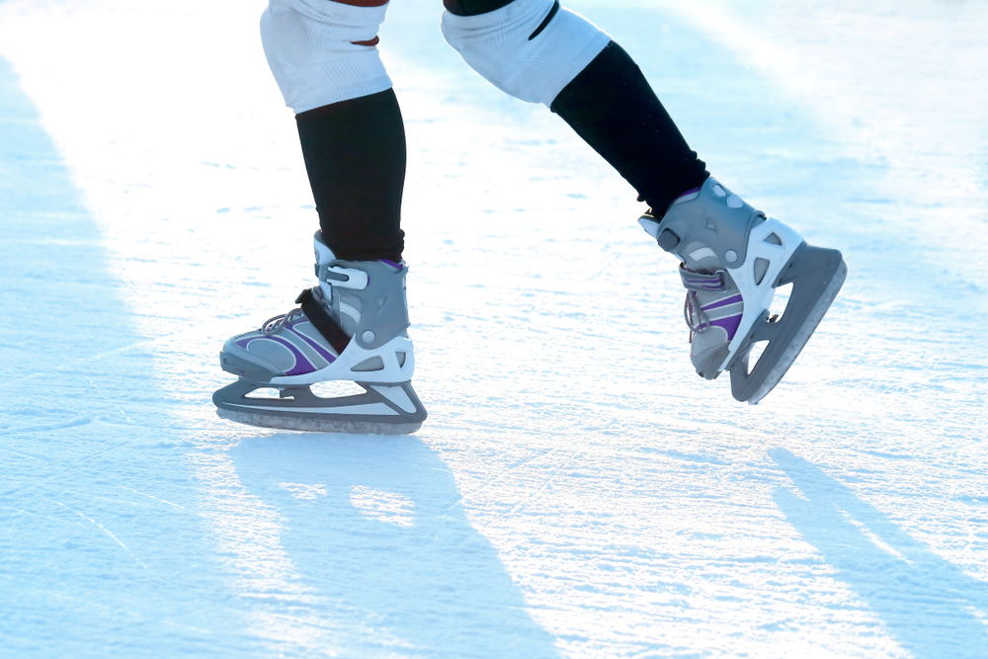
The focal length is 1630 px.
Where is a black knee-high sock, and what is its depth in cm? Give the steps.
Position in the image: (357, 174)
Opposite edges: (349, 101), (367, 259)
Span in the image = √((367 - 349)² + (259 - 101)²) = 159 px
True span ≈ 21.1 cm
Depth = focal length · true span / span in the image = 1630 · 21.1 / 159 = 216.3 cm
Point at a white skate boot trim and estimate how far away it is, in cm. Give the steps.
Position in the image: (358, 359)
Opposite edges: (271, 382), (414, 355)
Span in the image = √((414 - 271)² + (382 - 355)²) = 146 px
True span ≈ 19.9 cm
Depth = focal length · true span / span in the image = 1630 · 19.9 / 146 = 222.2 cm
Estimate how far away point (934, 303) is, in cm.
277.9
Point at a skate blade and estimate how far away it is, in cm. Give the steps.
Position in the image: (325, 412)
Opposite edges: (212, 400), (426, 414)
Span in the image = √((426 - 212)² + (414 - 400)²) = 214 px
True span ≈ 29.2 cm
Depth = focal length · true span / span in the image = 1630 · 29.2 / 214 = 222.4 cm
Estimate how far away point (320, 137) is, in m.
2.146
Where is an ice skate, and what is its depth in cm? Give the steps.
Position in the image: (745, 286)
Opposite edges: (698, 191), (784, 372)
Span in the image = √((784 - 698)² + (372 - 191)²) = 200 px
True span ≈ 27.1 cm
Depth = focal length · true span / span in the image = 1630 · 27.1 / 200 = 220.9 cm
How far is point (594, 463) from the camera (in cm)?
214.0
